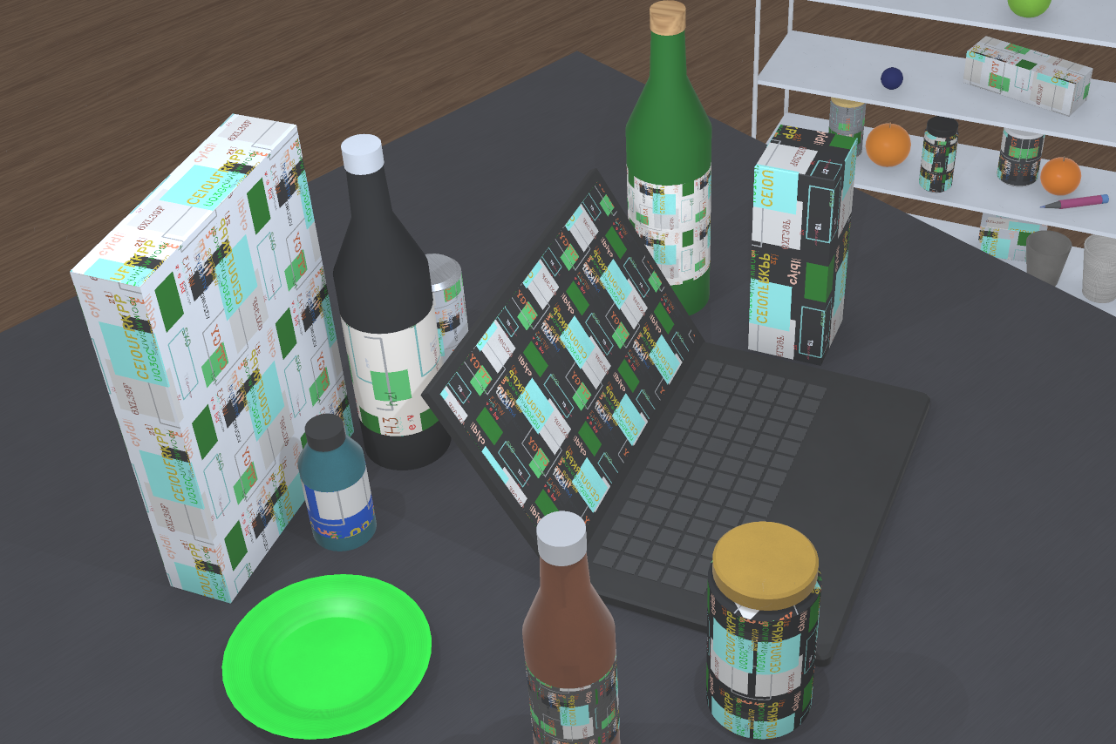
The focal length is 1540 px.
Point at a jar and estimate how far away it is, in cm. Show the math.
Pixel: (762, 629)
Endpoints: (707, 628), (817, 632)
Apparent size = sqrt((817 - 707)^2 + (632 - 628)^2) = 110 px
Real size: about 7.3 cm
Distance = focal length * real size / apparent size = 1540 * 7.3 / 110 = 102.2 cm
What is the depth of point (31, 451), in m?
1.36
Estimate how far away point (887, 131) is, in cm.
289.1
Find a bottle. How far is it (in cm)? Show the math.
Pixel: (671, 163)
Endpoints: (626, 157), (711, 157)
Apparent size = 711 - 626 = 85 px
Real size: about 7.4 cm
Distance = focal length * real size / apparent size = 1540 * 7.4 / 85 = 134.1 cm
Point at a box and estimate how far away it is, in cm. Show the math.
Pixel: (800, 242)
Endpoints: (788, 358), (808, 129)
Apparent size = sqrt((808 - 788)^2 + (358 - 129)^2) = 230 px
Real size: about 21.0 cm
Distance = focal length * real size / apparent size = 1540 * 21.0 / 230 = 140.6 cm
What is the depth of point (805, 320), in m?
1.36
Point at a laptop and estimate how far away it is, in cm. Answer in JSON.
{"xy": [663, 425], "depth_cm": 132.4}
